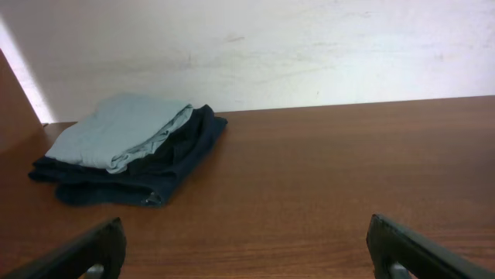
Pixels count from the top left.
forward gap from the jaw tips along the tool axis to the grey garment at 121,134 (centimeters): 30.4
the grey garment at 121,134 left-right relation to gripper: left
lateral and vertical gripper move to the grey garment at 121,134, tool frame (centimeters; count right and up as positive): [-21.0, -10.2]
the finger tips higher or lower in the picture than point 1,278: higher
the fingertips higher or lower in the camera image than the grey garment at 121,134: lower
